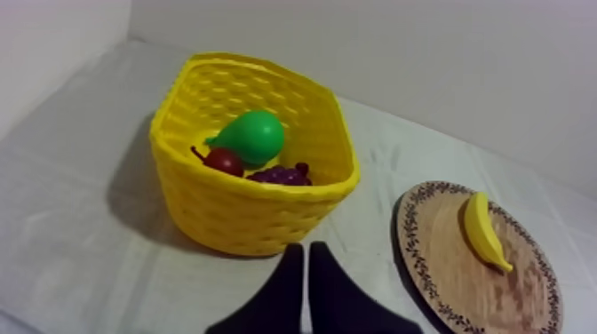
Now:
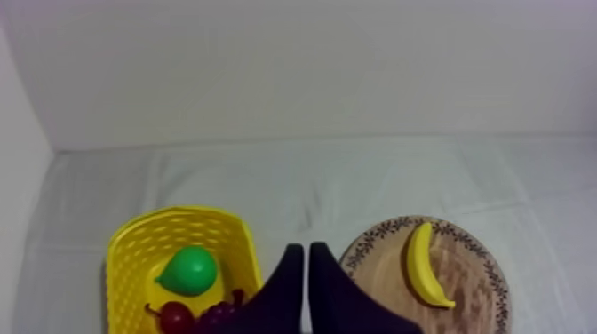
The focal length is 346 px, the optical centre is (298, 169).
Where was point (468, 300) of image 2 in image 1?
[521, 275]
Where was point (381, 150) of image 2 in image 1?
[440, 142]
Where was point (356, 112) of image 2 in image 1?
[427, 94]
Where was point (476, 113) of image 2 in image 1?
[528, 137]
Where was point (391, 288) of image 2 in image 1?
[448, 235]
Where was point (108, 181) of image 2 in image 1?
[177, 71]
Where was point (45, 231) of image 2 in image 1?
[94, 79]
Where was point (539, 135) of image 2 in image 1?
[576, 188]
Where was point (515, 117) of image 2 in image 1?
[560, 157]
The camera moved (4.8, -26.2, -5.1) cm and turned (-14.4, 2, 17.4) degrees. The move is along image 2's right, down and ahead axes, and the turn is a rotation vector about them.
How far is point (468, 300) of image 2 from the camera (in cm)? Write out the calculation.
In image 1: (521, 275)
Lens distortion: too large to triangulate
Depth by eye ≈ 47.4 cm
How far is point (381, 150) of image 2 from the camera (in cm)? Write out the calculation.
In image 1: (440, 142)
Lens distortion: too large to triangulate
Depth by eye ≈ 68.7 cm
